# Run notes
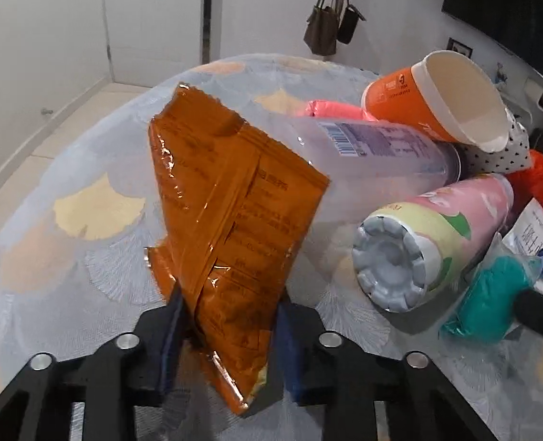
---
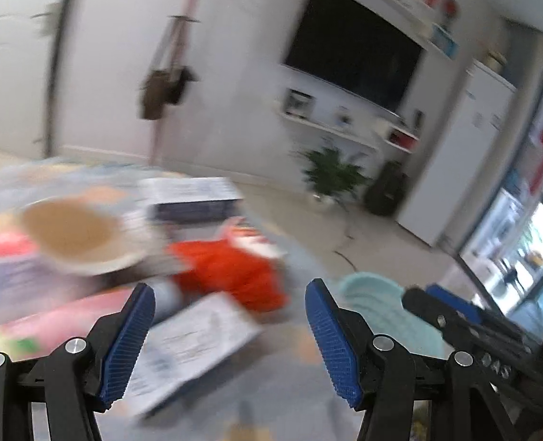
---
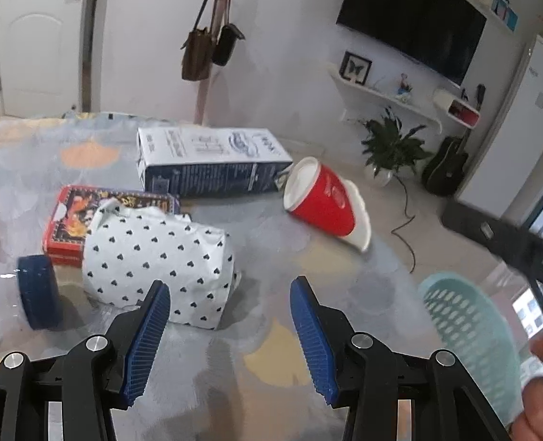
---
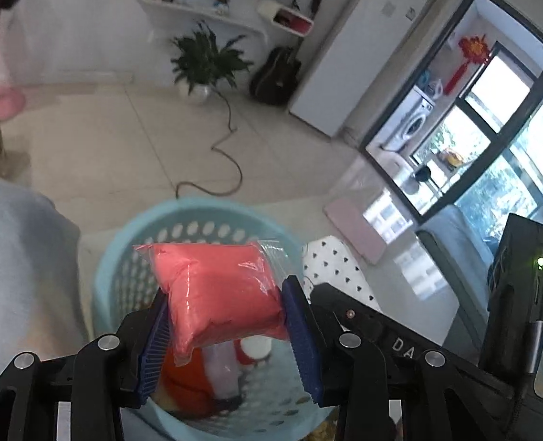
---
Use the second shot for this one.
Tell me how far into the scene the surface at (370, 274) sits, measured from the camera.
574 millimetres.

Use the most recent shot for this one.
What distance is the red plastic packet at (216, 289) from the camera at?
110 millimetres.

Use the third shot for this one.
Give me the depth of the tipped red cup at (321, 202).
237 millimetres.

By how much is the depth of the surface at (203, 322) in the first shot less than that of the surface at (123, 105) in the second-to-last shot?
1446 millimetres.

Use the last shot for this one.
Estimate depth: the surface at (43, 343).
94 millimetres.

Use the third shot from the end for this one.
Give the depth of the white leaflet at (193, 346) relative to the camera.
201 millimetres.

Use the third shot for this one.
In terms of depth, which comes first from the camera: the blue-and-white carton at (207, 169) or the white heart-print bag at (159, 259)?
The white heart-print bag.

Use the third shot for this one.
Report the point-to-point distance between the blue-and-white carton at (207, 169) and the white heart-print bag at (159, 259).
93 millimetres.

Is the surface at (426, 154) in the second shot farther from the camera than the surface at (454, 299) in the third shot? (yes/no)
Yes.

